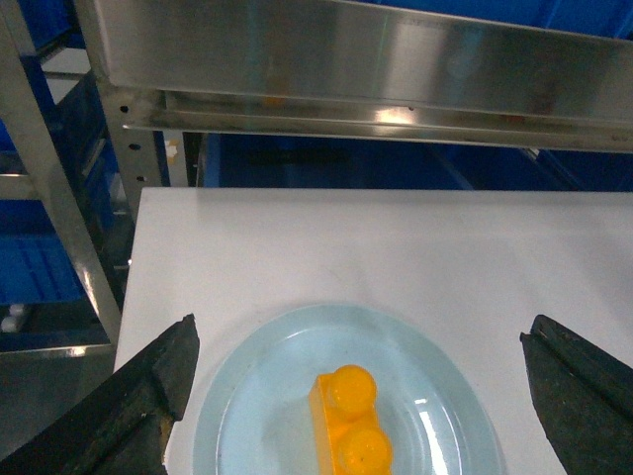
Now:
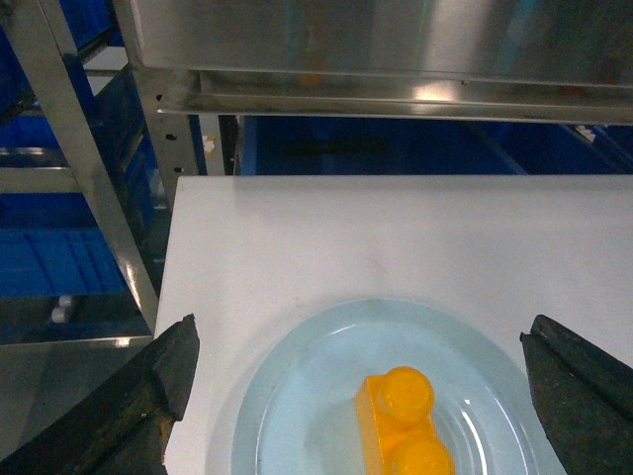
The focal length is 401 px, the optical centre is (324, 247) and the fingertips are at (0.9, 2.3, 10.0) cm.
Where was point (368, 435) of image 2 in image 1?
[319, 428]
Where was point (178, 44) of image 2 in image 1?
[144, 65]
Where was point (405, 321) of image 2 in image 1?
[356, 324]
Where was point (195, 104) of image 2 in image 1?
[160, 120]
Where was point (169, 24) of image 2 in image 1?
[136, 47]
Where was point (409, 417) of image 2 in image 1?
[355, 409]
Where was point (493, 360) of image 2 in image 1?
[433, 359]
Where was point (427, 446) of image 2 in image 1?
[369, 433]
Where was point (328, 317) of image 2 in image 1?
[286, 321]
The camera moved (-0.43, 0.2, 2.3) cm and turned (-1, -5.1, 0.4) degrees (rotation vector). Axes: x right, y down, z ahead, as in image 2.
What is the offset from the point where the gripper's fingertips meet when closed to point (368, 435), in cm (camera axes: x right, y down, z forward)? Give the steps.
Match in image 1: (319, 428)
Lens distortion: small
Corrected for the turn = (319, 428) rotated by (1, 5.1, -0.4) degrees = (356, 420)
Disparity in y = 420 - 435 = -15 px
Pixels from centre = 420 - 247 = 173 px
Depth = (focal length * move down - pixels from centre * move ahead) / disparity = (401 * 0.2 - 173 * 2.3) / (-15) = (80.2 - 397.9) / (-15) = -317.7 / (-15) = 21.2 cm
Right of the camera ~ 2.3 cm
Down from the camera ~ 10.1 cm
Offset = (right, down, depth) - fingertips = (2.3, 10.1, 21.2) - (0.9, 2.3, 10.0) = (1.4, 7.8, 11.2) cm
If I closed now, would that point be between the fingertips? no
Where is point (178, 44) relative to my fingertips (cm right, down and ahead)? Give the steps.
Match in image 1: (144, 65)
Lens distortion: small
Corrected for the turn = (144, 65) rotated by (1, 5.1, -0.4) degrees = (183, 64)
Disparity in y = 64 - 44 = 20 px
Pixels from centre = 64 - 247 = -183 px
Depth = (focal length * move down - pixels from centre * move ahead) / disparity = (401 * 0.2 - (-183) * 2.3) / 20 = (80.2 - (-420.9)) / 20 = 501.1 / 20 = 25.1 cm
Right of the camera ~ -9.3 cm
Down from the camera ~ -12.9 cm
Offset = (right, down, depth) - fingertips = (-9.3, -12.9, 25.1) - (0.9, 2.3, 10.0) = (-10.2, -15.2, 15.1) cm
If I closed now, would that point be between the fingertips? no
